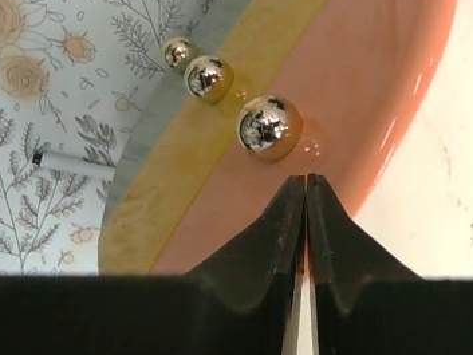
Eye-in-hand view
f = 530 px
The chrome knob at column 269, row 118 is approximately 2 cm in width.
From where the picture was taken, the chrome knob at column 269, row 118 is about 18 cm away.
